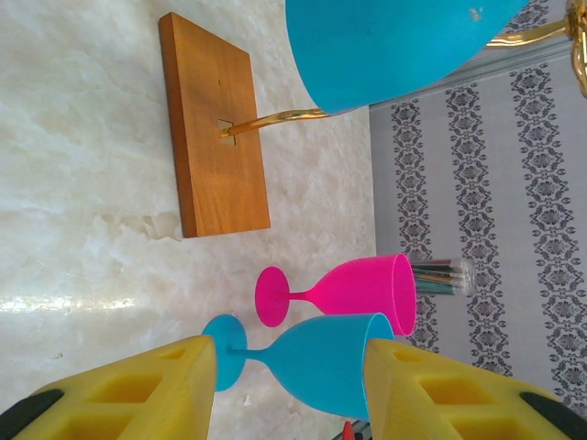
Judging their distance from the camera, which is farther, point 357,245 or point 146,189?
point 357,245

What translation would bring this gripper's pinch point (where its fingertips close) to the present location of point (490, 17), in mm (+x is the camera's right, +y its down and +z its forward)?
(91, -127, 67)

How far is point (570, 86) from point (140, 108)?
0.838 meters

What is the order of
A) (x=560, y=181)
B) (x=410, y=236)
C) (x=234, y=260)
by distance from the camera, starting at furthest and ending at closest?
(x=410, y=236) > (x=560, y=181) > (x=234, y=260)

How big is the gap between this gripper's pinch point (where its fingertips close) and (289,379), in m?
0.220

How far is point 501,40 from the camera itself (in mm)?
243

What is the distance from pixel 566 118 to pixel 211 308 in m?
0.795

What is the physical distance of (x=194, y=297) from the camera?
1.137 ft

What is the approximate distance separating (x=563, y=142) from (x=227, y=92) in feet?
2.318

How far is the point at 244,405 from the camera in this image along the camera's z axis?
1.276ft

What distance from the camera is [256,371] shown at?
41.2 cm

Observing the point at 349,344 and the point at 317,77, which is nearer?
the point at 317,77

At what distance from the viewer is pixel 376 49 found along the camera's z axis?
0.561 ft

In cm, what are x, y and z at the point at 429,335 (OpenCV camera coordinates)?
(31.4, 25.0, 79.3)

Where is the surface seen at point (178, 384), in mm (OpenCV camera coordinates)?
(-20, 30, 66)

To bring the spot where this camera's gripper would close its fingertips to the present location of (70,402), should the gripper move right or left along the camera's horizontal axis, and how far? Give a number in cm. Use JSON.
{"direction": "left", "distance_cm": 3.7}

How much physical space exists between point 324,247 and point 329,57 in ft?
1.420

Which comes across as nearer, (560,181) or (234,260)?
(234,260)

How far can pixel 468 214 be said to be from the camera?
79.4 centimetres

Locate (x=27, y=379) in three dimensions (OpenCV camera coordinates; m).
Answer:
(-0.162, 0.097, 0.222)

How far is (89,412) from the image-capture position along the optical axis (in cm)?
5.8

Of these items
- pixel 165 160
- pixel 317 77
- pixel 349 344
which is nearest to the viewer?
pixel 317 77

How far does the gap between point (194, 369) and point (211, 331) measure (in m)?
0.297

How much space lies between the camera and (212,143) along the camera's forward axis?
1.182ft

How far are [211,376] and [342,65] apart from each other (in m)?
0.157

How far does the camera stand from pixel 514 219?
2.445 feet

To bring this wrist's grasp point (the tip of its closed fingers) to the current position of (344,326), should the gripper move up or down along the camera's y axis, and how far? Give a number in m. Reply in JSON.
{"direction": "down", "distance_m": 0.046}
